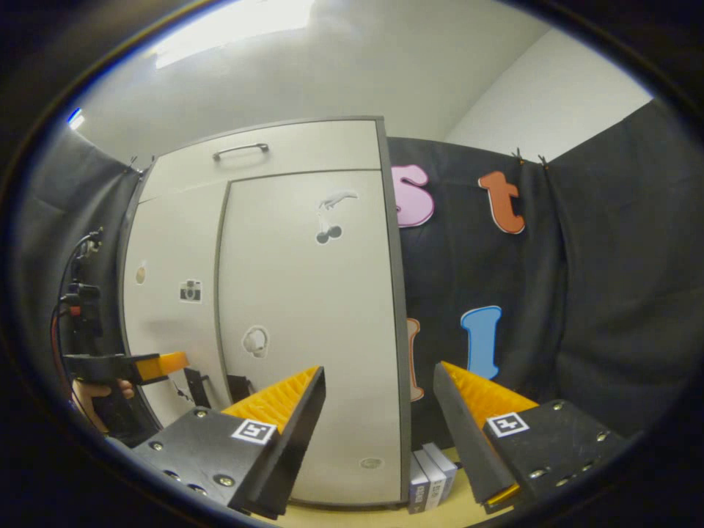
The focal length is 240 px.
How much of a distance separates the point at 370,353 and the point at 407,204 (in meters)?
0.508

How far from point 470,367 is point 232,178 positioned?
758mm

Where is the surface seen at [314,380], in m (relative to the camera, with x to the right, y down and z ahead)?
(-0.024, 0.078, 0.123)

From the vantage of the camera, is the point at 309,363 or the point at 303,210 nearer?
the point at 309,363

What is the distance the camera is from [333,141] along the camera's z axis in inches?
14.13

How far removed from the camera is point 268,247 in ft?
0.979

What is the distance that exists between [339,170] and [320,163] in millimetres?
35

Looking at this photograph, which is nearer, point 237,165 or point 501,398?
point 501,398

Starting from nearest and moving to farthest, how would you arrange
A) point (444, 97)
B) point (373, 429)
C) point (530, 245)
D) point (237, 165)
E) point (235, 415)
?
1. point (235, 415)
2. point (373, 429)
3. point (237, 165)
4. point (530, 245)
5. point (444, 97)

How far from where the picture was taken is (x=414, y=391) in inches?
21.29

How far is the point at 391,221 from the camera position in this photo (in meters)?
0.311

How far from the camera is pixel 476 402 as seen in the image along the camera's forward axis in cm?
8.3

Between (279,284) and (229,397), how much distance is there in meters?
0.199

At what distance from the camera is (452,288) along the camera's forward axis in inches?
23.30

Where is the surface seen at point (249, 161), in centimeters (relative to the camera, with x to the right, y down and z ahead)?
(-18.0, -19.9, 34.5)

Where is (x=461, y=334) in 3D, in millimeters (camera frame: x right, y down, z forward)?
(297, 221, 567)

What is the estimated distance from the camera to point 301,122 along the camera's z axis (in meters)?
0.378

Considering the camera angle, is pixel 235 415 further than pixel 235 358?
No

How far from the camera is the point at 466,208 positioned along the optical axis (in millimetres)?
641

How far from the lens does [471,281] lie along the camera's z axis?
0.594m

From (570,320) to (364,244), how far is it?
832mm

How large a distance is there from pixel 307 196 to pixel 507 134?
1.613 m

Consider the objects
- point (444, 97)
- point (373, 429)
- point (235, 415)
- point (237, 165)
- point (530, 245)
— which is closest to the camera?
point (235, 415)
